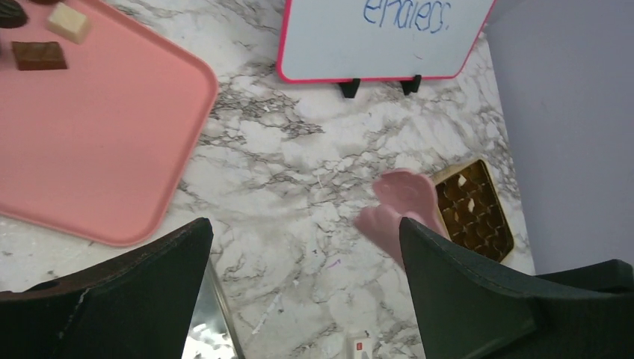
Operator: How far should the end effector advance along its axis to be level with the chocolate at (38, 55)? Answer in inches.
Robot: 7.4 inches
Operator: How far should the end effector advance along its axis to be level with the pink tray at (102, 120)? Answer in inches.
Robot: 6.6 inches
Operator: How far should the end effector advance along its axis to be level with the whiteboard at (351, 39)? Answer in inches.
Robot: 13.7 inches
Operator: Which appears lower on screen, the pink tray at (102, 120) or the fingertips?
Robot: the fingertips
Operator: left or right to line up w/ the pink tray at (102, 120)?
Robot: left
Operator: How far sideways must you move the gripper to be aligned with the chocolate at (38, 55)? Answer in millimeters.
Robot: left 238 millimeters
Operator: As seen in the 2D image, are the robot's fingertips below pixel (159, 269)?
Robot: no
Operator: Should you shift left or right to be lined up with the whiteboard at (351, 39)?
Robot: right
